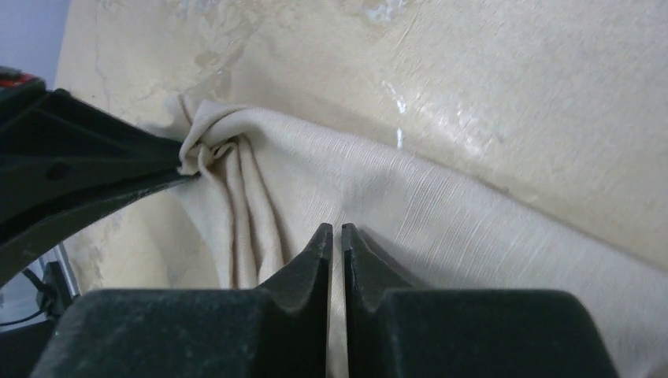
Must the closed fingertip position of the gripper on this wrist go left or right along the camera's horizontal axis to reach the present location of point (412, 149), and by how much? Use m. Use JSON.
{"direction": "right", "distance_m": 0.031}

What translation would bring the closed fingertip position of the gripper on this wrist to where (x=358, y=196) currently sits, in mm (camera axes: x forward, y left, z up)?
(1, -10, 14)

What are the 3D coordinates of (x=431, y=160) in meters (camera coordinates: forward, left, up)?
(0.136, -0.036, 0.014)

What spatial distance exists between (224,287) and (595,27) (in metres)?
0.20

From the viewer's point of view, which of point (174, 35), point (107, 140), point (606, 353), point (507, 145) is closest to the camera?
point (606, 353)

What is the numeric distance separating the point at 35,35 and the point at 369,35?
0.47 metres

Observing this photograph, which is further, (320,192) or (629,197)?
(320,192)

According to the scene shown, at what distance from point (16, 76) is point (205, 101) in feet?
0.28

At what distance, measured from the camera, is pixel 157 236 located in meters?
0.28

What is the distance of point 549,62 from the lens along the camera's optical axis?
4.37 inches

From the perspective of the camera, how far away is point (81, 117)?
0.600 feet

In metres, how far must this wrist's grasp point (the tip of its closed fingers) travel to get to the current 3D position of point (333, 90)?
0.07

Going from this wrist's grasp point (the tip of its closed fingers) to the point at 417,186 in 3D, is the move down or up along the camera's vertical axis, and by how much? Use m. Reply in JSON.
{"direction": "up", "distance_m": 0.018}

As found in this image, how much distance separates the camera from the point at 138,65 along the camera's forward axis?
0.28 meters

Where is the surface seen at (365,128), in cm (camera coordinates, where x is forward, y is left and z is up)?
(15.4, -1.1, 3.0)

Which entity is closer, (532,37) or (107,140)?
(532,37)

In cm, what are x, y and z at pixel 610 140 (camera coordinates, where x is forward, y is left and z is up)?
(10.3, -8.2, 1.6)

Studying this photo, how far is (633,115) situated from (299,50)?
14.1cm

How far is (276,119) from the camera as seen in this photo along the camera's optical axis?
0.543 ft

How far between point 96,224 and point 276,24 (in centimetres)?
30.4

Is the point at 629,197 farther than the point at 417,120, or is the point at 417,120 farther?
the point at 417,120

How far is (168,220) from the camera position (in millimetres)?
263

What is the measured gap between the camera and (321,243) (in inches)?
4.68

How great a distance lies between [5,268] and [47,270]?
1.239 ft

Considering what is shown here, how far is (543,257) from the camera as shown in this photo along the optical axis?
0.363 ft

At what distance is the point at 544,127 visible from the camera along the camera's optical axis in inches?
4.44

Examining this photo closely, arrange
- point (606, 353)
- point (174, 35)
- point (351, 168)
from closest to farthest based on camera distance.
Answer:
point (606, 353) → point (351, 168) → point (174, 35)
